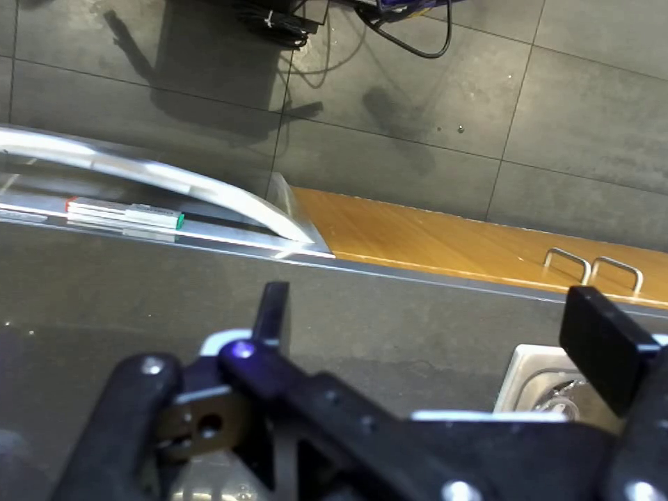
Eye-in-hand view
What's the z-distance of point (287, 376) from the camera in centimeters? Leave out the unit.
10.5

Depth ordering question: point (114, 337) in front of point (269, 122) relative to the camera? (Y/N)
Y

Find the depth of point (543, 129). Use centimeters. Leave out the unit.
133.7

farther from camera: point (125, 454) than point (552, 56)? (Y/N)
N

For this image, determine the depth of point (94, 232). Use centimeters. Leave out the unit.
42.9

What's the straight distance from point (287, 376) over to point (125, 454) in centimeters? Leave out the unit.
3.3

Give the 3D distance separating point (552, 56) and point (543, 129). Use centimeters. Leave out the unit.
18.0

